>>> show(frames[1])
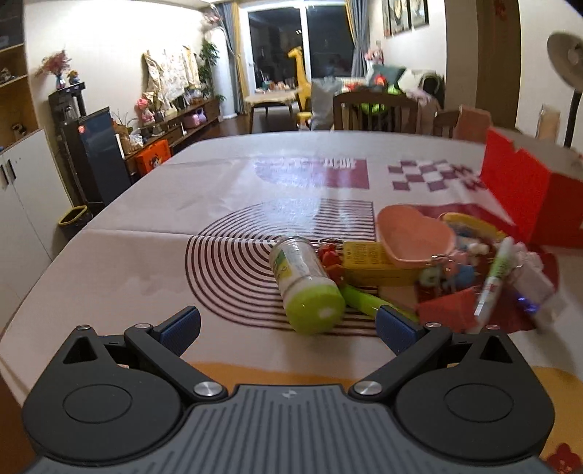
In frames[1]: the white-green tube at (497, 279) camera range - 8.0 inches
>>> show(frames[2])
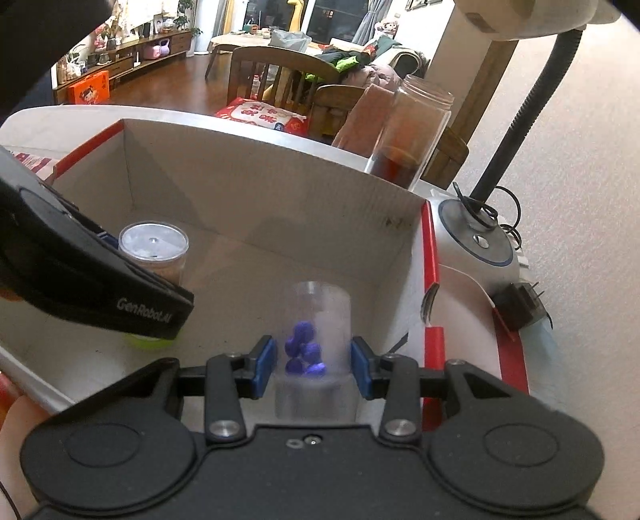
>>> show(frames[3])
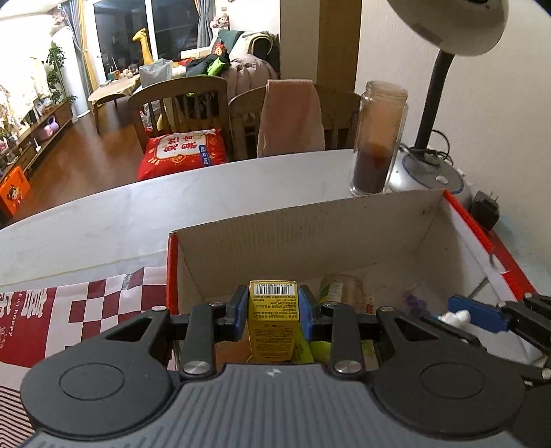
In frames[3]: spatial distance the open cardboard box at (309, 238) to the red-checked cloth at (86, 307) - 11.2 inches
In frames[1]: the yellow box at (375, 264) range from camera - 9.0 inches
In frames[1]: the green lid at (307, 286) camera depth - 7.8 inches
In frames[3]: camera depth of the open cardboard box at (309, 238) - 9.2 inches
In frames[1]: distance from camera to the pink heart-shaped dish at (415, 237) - 8.4 inches
